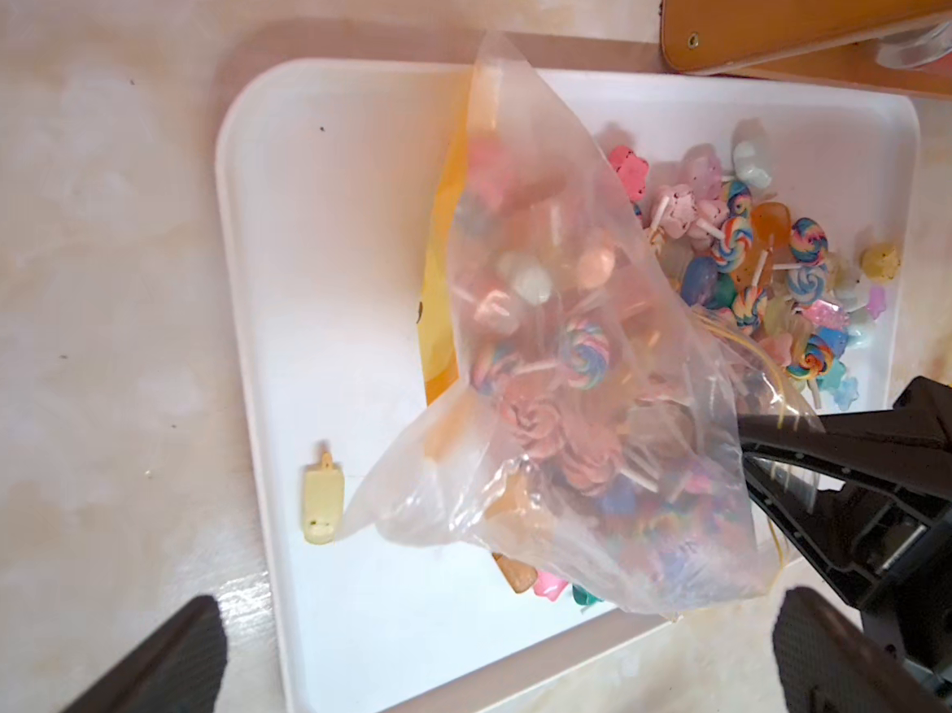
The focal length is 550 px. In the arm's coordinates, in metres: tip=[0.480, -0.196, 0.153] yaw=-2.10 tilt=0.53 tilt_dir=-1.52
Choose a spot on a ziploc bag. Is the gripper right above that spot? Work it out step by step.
Ziploc bag: pixel (566, 354)
Where the gripper would land: (343, 387)
Gap right in the picture: about 0.053 m
Gap up in the picture: about 0.024 m
Picture right, in the arm's axes = (cos(yaw), sin(yaw)) = (cos(-2.10), sin(-2.10)) = (-0.505, -0.863)
Picture up, in the arm's axes = (-sin(yaw), cos(yaw)) = (0.863, -0.505)
Move = gap right * picture right + gap up * picture up = 0.053 * (-0.505, -0.863) + 0.024 * (0.863, -0.505) = (-0.006, -0.058) m
Goal = tip + move = (0.480, -0.196) + (-0.006, -0.058) = (0.474, -0.254) m
Length of the move = sqrt((-0.006)^2 + (-0.058)^2) = 0.058 m
Lined up (within 0.02 m)? 0.058 >= 0.02, so no
